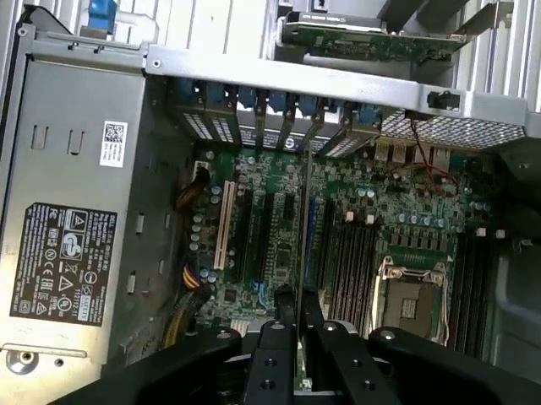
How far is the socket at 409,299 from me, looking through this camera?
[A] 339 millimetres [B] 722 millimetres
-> [A]
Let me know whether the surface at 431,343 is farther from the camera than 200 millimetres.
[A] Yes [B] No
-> [B]
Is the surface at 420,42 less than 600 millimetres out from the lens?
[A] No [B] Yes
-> [B]
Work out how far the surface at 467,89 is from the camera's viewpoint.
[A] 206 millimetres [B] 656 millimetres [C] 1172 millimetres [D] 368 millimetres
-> [D]
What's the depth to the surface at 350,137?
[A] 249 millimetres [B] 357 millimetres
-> [A]
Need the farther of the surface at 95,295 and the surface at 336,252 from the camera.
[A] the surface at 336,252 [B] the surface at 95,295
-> [A]
